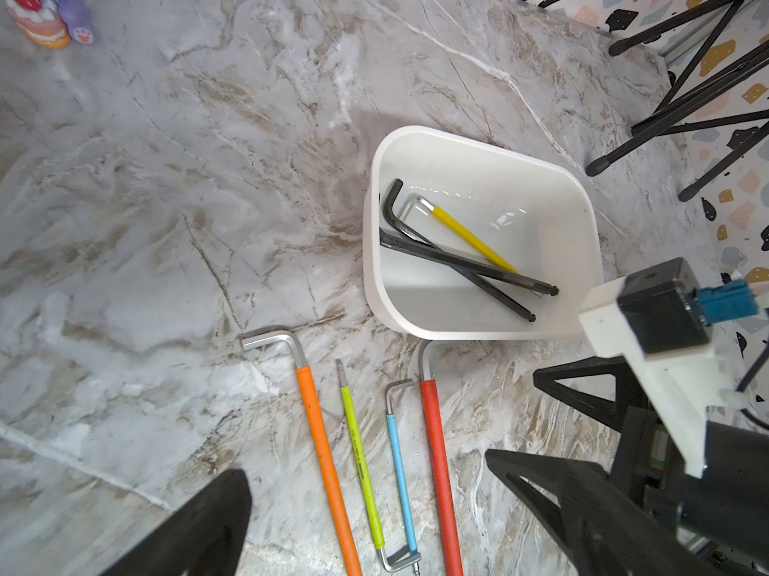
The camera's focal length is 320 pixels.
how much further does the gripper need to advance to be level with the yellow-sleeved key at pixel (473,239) 25.8 cm
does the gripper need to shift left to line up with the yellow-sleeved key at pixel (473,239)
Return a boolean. False
